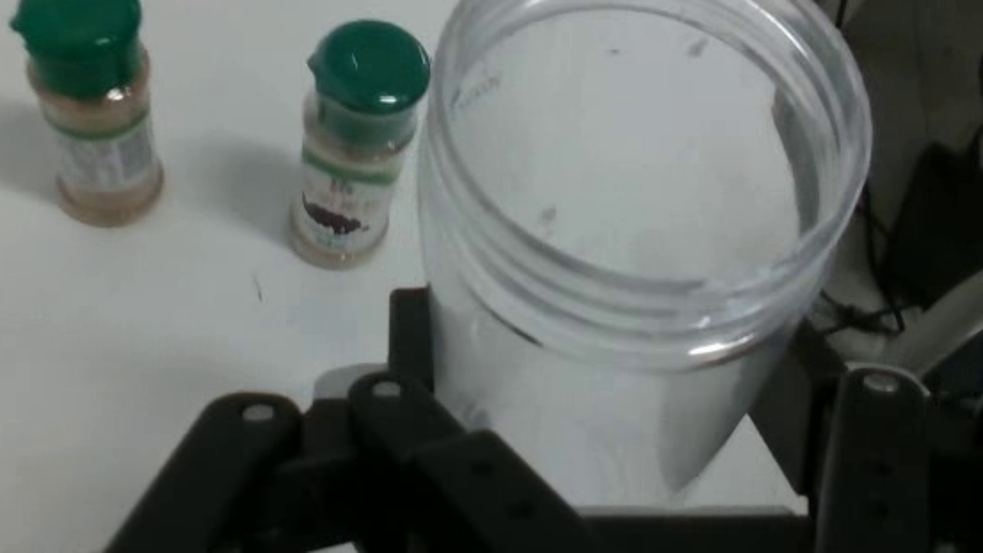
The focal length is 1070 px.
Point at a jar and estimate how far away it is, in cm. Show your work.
Pixel: (77, 20)
Edge pixels: (42, 110), (149, 80)
Size in pixels = sqrt((149 - 42)^2 + (110 - 80)^2) = 111 px
True size ≈ 3.4 cm
Distance = focal length * true size / size in pixels = 1070 * 3.4 / 111 = 32.8 cm
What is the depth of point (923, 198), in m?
1.131
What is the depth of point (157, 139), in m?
0.425
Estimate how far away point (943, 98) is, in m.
1.251
